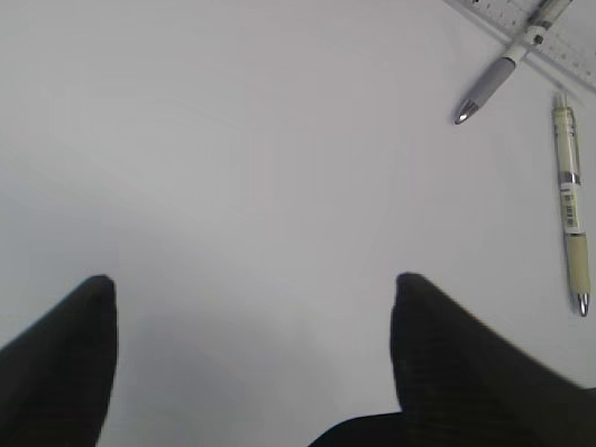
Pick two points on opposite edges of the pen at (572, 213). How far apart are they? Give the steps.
Actual span ≈ 14.2 cm
Endpoints: (562, 94), (582, 316)
Span in the image = √((582 - 562)² + (316 - 94)²) = 223 px
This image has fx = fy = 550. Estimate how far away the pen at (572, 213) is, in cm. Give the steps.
Depth = focal length × actual span / span in the image = 550 × 14.2 / 223 = 35.0 cm
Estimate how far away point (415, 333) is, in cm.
10.5
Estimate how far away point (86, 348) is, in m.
0.100
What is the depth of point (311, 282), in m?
0.317
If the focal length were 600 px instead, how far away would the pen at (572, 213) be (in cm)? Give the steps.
Depth = focal length × actual span / span in the image = 600 × 14.2 / 223 = 38.2 cm
